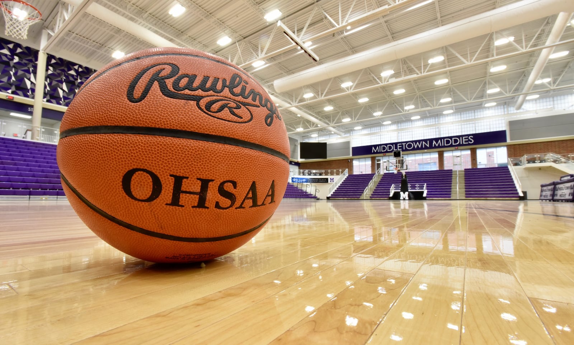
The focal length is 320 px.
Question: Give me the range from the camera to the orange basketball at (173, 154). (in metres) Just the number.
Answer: 0.325

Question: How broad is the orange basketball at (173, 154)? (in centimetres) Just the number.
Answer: 24.0

